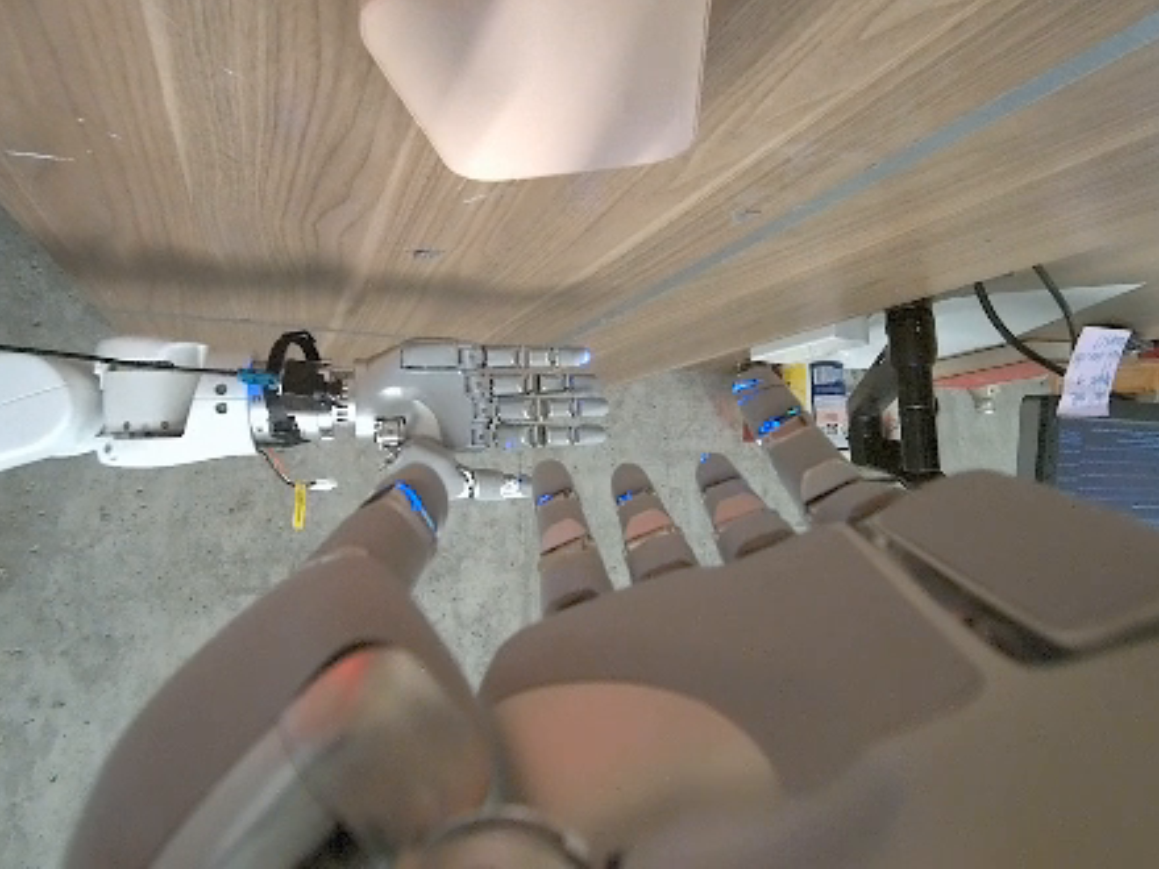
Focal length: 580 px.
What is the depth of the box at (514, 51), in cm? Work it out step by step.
Real span ≈ 9.7 cm
Edge pixels: (367, 51), (704, 51)
Span in pixels = 704 − 367 = 337 px
Distance from the camera = focal length × real span / span in pixels = 580 × 9.7 / 337 = 16.7 cm
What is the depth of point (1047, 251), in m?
0.464
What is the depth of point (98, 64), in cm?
24.4
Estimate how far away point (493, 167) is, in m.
0.222
